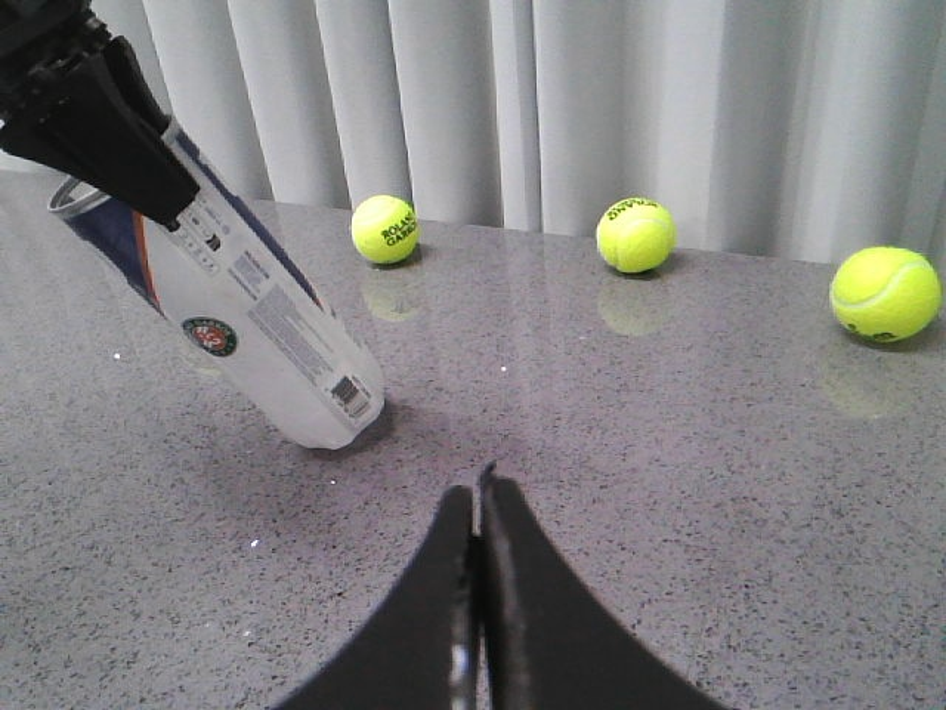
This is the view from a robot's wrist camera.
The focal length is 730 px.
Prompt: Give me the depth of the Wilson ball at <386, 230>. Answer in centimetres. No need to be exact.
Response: Depth: 71 cm.

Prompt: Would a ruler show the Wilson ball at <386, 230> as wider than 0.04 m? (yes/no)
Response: Yes.

